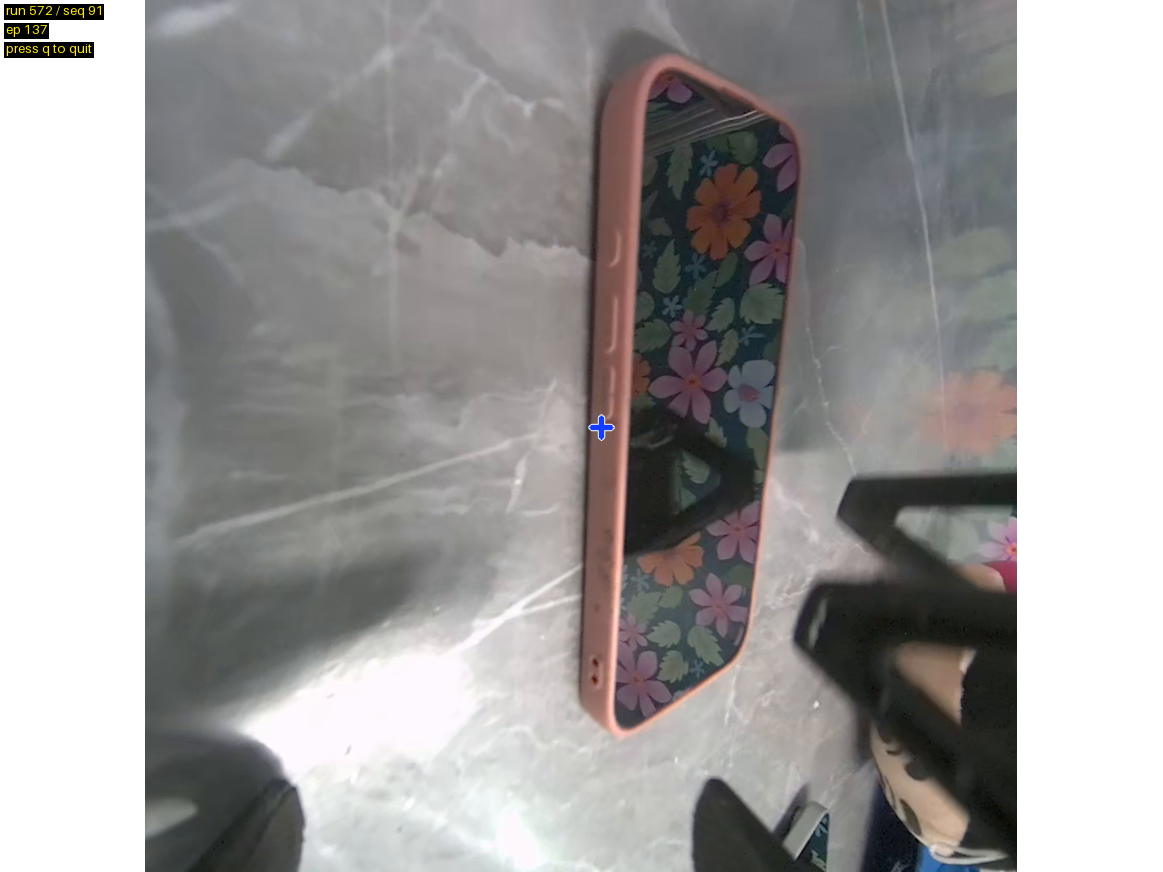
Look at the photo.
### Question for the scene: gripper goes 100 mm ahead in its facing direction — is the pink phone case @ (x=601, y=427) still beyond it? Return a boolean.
false

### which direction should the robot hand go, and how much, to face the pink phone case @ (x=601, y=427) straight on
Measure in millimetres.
Correction is 25 mm to the right and 43 mm up.

